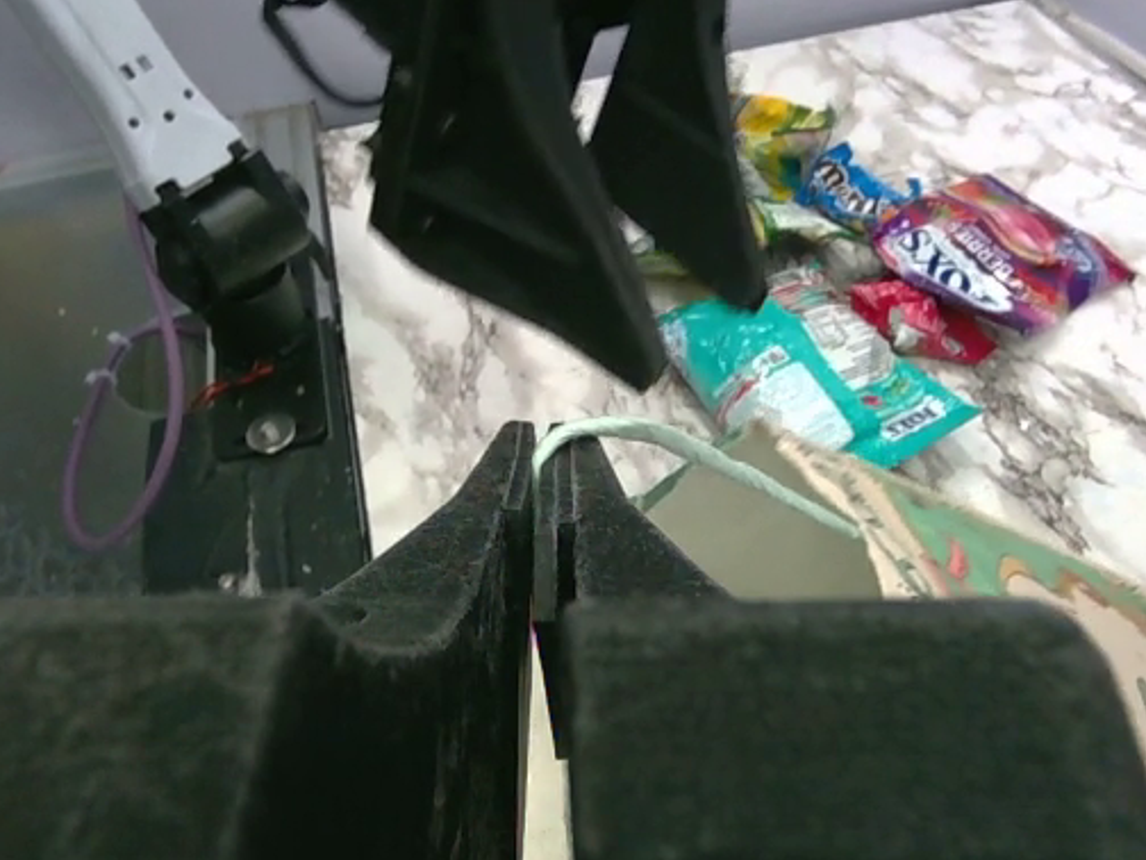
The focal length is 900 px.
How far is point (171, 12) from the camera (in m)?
0.729
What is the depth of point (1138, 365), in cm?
57.0
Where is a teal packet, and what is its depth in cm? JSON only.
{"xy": [801, 367], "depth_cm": 52.9}
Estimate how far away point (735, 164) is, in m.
0.246
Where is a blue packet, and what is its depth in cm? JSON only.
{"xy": [837, 187], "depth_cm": 66.8}
